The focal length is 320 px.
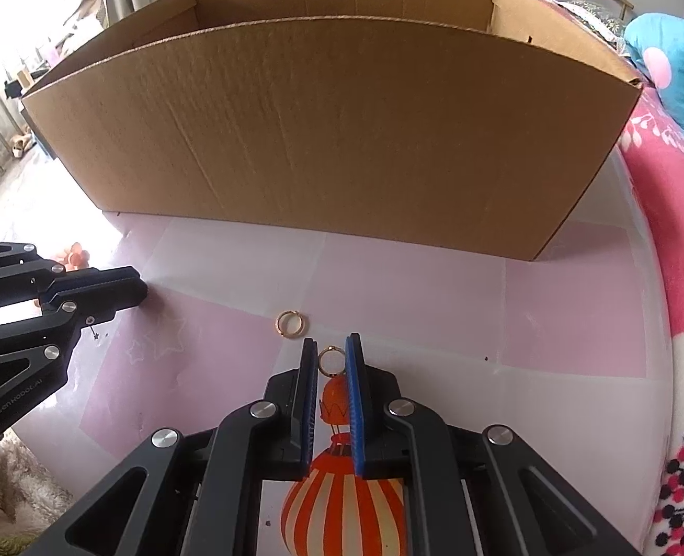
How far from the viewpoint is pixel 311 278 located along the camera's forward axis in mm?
153

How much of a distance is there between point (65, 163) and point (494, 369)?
26.8 cm

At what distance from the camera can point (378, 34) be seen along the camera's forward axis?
0.222 feet

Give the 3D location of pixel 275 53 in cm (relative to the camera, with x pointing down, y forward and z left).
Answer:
(-6.7, 7.7, 1.9)

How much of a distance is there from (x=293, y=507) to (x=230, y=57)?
16.3 centimetres

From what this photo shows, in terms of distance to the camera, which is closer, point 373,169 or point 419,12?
point 373,169

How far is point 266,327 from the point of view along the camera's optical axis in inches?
5.56

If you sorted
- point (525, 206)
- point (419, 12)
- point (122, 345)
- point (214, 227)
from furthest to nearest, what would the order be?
1. point (419, 12)
2. point (214, 227)
3. point (122, 345)
4. point (525, 206)

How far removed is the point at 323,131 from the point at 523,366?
12.9 cm

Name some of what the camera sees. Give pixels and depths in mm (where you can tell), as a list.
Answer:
- gold ring [330, 360]
- big open cardboard box [332, 133]: 105 mm

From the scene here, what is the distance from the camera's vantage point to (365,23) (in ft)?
0.213

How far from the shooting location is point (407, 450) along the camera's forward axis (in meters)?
0.069

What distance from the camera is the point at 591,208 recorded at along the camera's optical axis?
165 millimetres

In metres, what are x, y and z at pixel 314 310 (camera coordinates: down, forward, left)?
(0.015, 0.144, 0.013)

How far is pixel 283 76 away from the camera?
0.279 feet

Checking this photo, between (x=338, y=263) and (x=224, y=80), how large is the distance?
97mm

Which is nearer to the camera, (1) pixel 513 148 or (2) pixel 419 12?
(1) pixel 513 148

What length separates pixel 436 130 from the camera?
0.095m
